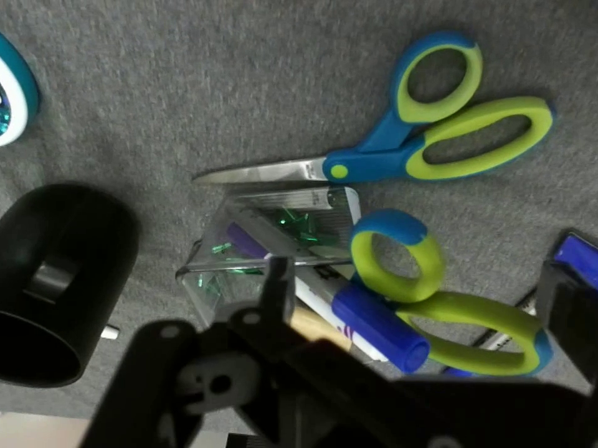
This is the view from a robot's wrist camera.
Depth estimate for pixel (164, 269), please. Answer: about 14.5 in
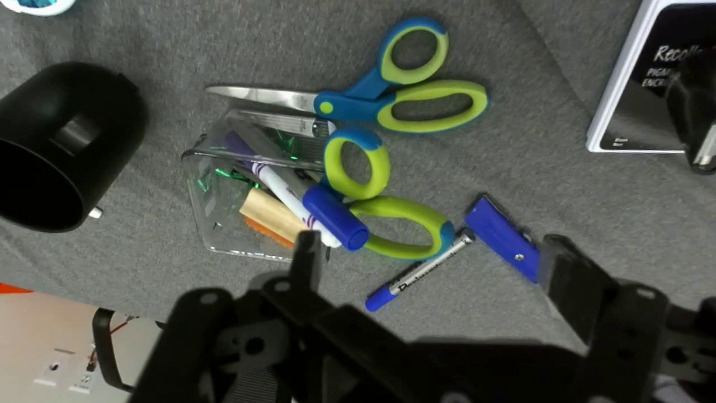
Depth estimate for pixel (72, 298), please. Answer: about 22.5 in
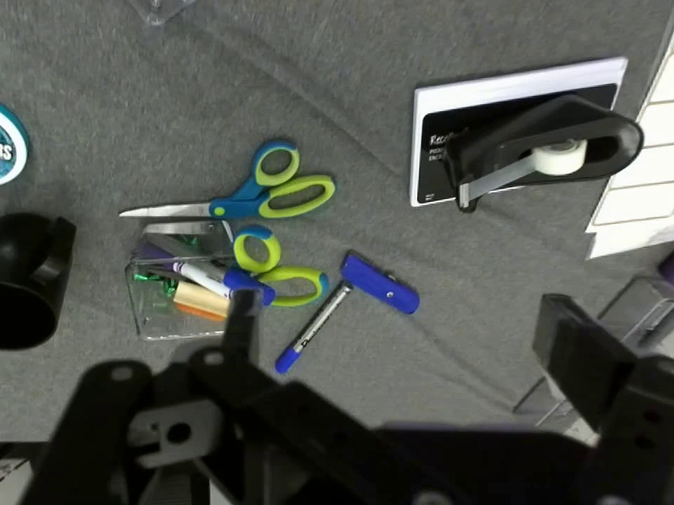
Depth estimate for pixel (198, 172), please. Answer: about 18.8 in
